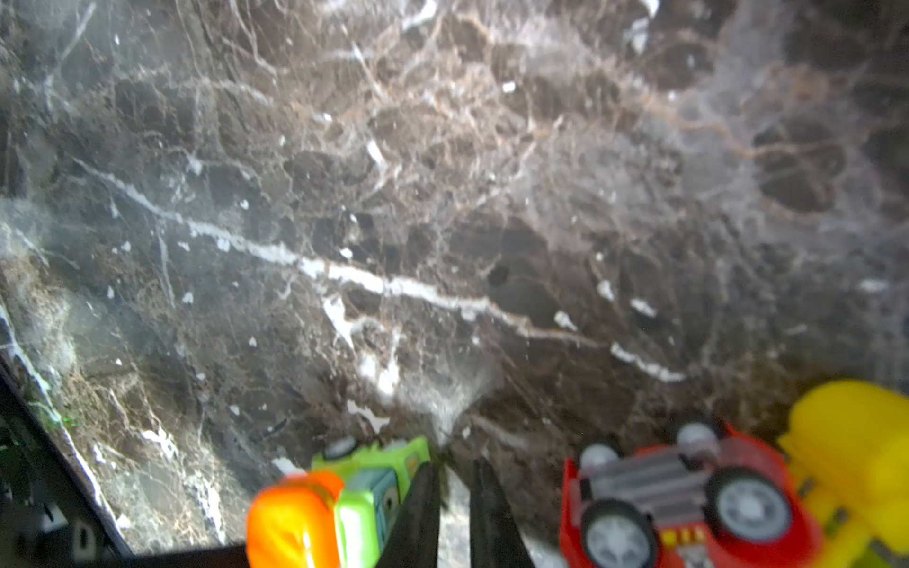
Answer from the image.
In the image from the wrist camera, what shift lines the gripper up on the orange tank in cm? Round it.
4 cm to the left and 1 cm down, then it's aligned.
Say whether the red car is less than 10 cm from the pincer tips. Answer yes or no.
yes
